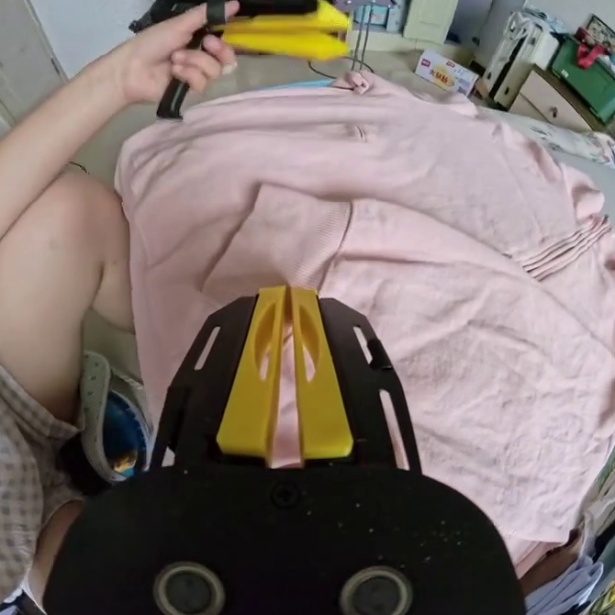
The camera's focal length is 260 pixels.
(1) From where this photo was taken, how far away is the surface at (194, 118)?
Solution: About 284 mm
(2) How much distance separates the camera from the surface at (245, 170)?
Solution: About 240 mm
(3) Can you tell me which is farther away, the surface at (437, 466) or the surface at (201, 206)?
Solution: The surface at (201, 206)
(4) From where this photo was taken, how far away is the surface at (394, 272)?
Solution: About 223 mm
